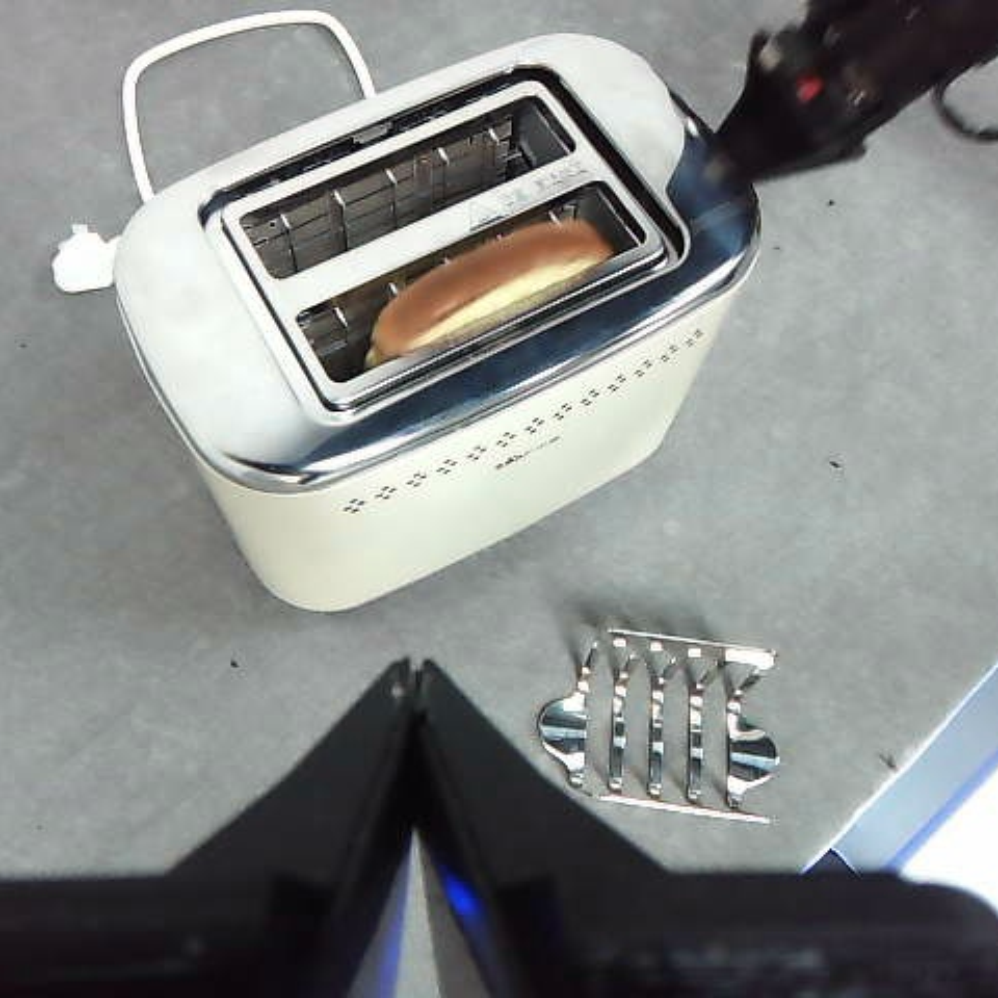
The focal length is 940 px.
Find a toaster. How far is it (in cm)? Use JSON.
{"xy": [352, 477], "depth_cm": 34.4}
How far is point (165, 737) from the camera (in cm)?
48.0
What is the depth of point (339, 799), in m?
0.091
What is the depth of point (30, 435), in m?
0.549
